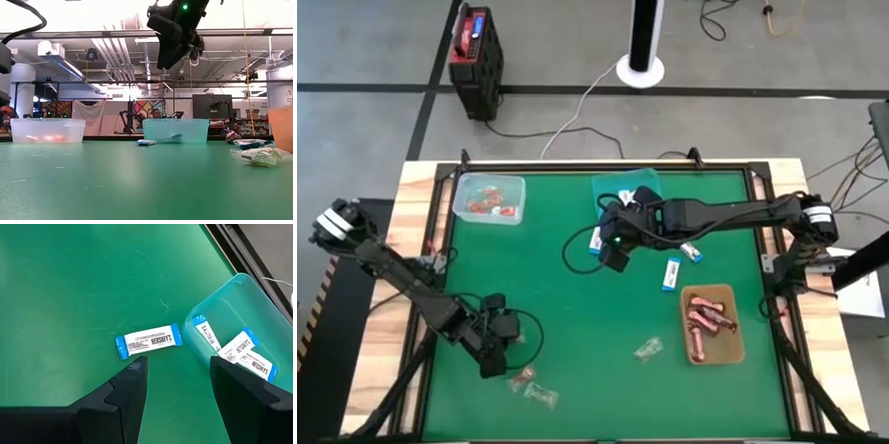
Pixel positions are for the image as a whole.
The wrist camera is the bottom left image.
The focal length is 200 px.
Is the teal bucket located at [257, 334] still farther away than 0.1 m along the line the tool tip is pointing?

yes

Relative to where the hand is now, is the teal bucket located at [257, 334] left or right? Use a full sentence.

For alignment with the teal bucket located at [257, 334], the direction of travel is right.

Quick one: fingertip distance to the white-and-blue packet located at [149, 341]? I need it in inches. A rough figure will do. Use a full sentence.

Measured from the fingertips, the white-and-blue packet located at [149, 341] is 7 in away.

